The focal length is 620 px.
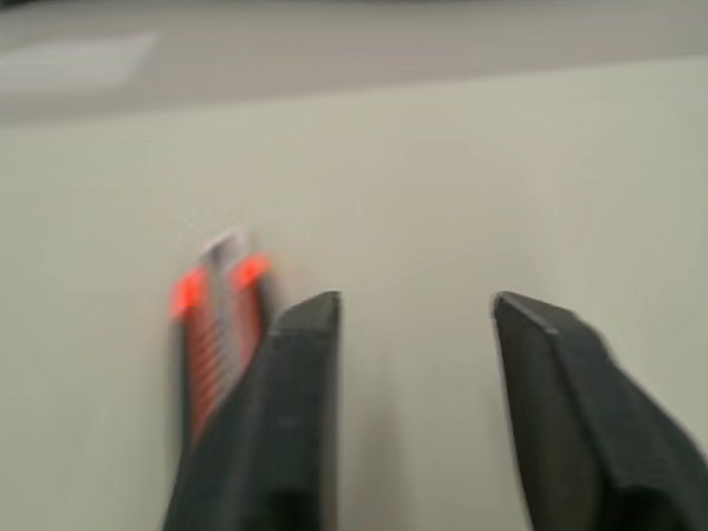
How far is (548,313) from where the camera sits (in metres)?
0.09

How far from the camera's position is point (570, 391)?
0.07 m

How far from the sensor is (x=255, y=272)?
0.19 metres

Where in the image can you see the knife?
[214,325]

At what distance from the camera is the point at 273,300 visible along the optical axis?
0.605 feet

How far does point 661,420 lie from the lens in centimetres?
6.7
